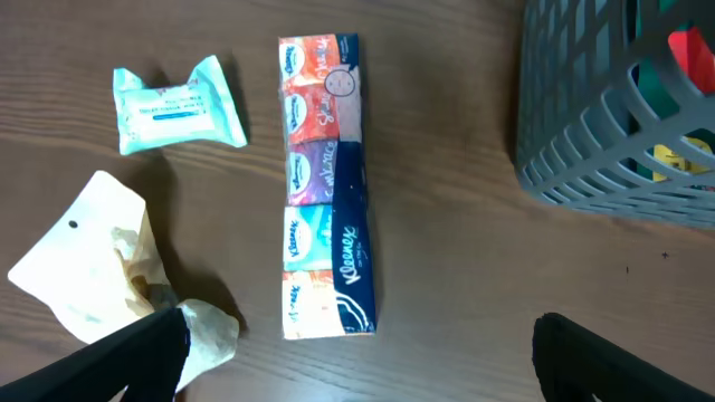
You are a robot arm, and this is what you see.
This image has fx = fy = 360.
Operator: How far forward until the jaws are level with the tissue pack at x=324, y=190?
Robot: About 20.1 centimeters
Operator: What lateral correction lines the TCP up with the wipes packet at x=179, y=106?
Robot: Left by 16.5 centimeters
Operator: How far vertically does the wipes packet at x=179, y=106 sit from the gripper's forward line, in the gripper's own frame?
Robot: Up by 0.5 centimeters
Operator: What about the cream pouch at x=89, y=268, within 70 centimeters of the jaw tips? Answer yes or no.
Robot: Yes
Operator: fingertips to the wipes packet at x=179, y=106, forward component along the tool axis only?
Robot: About 26.5 centimeters
